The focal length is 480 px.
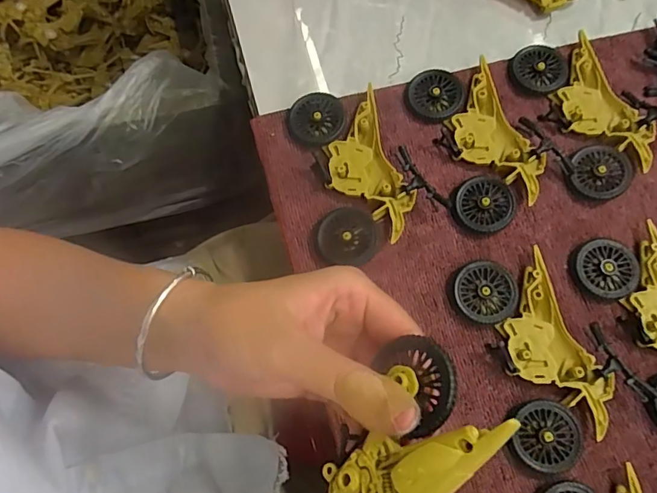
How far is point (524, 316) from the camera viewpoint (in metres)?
0.280

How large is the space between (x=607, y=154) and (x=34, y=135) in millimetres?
451

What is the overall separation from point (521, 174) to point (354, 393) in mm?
196

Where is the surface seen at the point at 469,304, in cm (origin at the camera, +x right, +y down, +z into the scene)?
(8.3, 3.4, 28.4)

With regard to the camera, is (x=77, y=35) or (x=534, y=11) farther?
(x=77, y=35)

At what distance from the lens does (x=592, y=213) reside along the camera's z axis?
1.003 ft

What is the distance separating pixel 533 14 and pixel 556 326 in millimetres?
233

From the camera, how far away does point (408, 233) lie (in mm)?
299

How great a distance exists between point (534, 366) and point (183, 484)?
26.1cm

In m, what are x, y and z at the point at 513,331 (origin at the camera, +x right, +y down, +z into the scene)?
(0.107, 0.049, 0.278)

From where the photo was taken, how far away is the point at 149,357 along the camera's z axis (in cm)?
23.3

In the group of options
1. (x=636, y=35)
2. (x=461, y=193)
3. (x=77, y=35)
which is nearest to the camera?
(x=461, y=193)

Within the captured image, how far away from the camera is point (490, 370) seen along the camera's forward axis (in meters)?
0.278

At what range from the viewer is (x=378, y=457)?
179 millimetres

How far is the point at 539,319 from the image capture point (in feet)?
0.917

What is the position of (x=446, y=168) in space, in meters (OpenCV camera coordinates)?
(0.077, -0.051, 0.315)

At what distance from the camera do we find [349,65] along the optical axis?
0.338 metres

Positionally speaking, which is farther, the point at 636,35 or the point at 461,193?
the point at 636,35

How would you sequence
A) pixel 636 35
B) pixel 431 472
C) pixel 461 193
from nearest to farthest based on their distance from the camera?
1. pixel 431 472
2. pixel 461 193
3. pixel 636 35

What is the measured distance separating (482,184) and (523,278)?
0.207ft

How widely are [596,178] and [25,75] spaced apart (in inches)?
26.64

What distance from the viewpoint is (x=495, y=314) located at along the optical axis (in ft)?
0.920

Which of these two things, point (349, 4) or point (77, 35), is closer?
point (349, 4)
